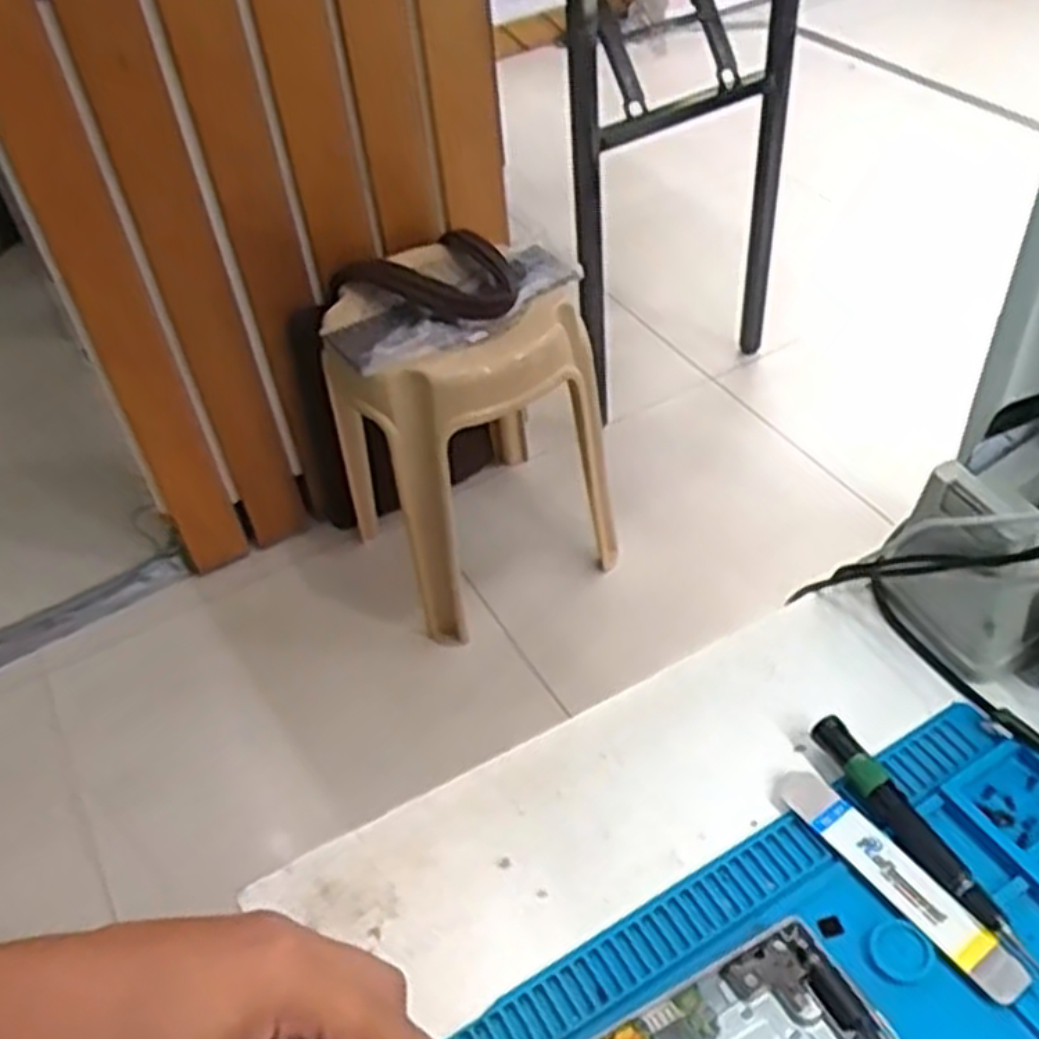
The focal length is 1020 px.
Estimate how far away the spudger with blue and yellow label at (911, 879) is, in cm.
41.8
